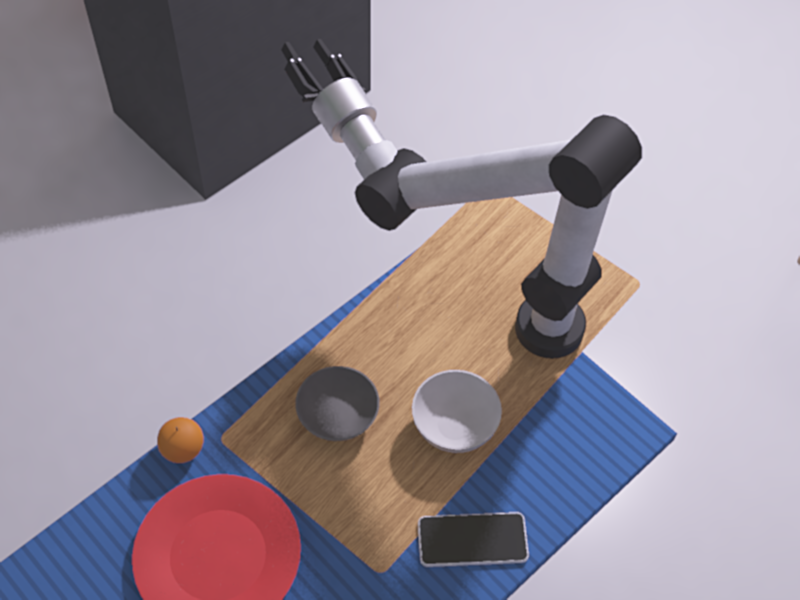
Operator: What is the direct line distance between the plate at (217, 543) and the phone at (472, 539)? (in feet) Tell me briefly.
Robot: Measured in 3D, the distance from the plate at (217, 543) to the phone at (472, 539) is 1.2 feet.
Operator: Give the depth of the plate at (217, 543) relative to the camera. (in feet) Tell me briefly.
Robot: Looking through the camera, the plate at (217, 543) is about 5.6 feet away.
Operator: Depth to the phone at (472, 539), please. (in feet) Tell me briefly.
Robot: Relative to the camera, the phone at (472, 539) sits at a depth of 5.6 feet.
